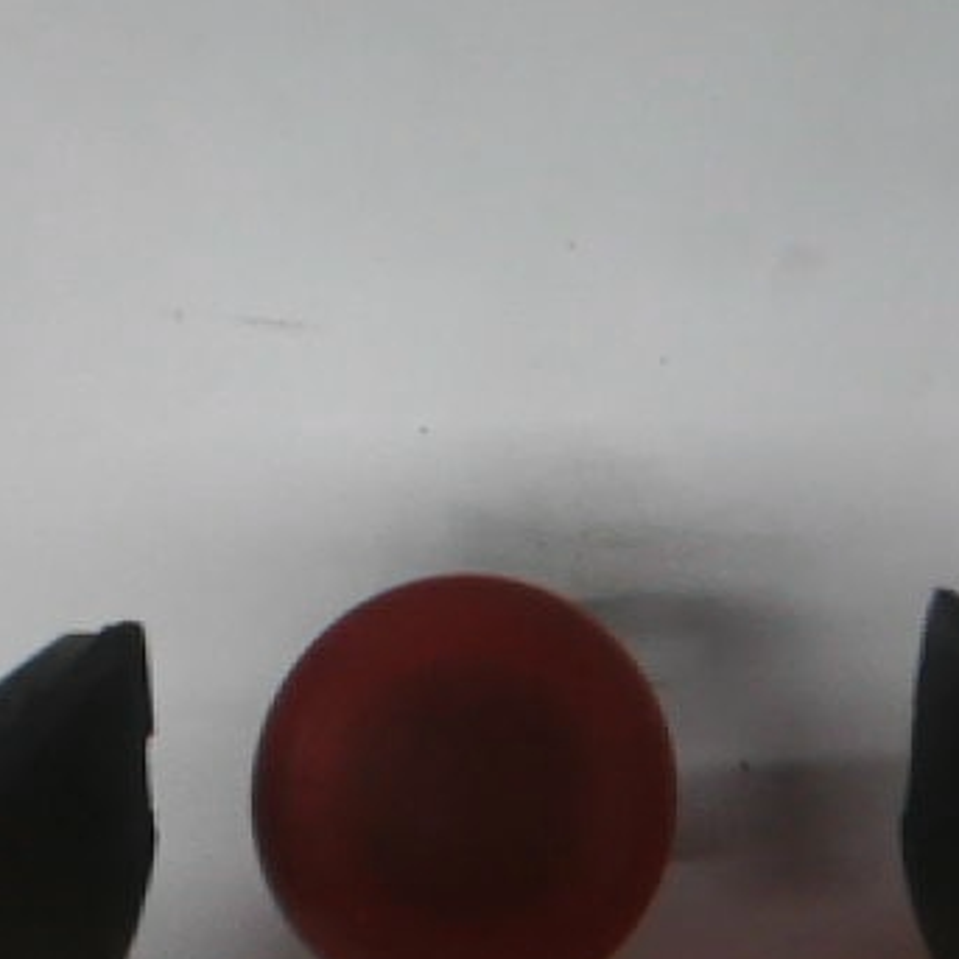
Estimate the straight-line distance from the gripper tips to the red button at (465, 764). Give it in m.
That's about 0.008 metres.

